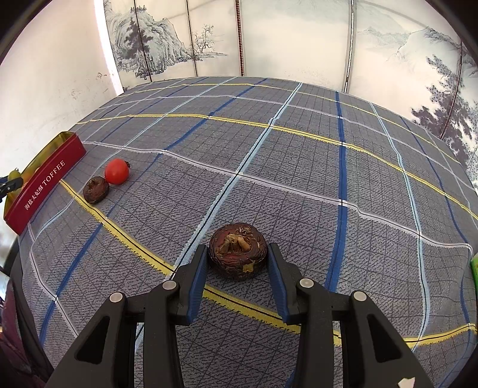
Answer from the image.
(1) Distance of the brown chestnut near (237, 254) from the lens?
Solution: The brown chestnut near (237, 254) has a depth from the camera of 11 centimeters.
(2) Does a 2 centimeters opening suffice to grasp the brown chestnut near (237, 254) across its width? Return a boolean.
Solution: False
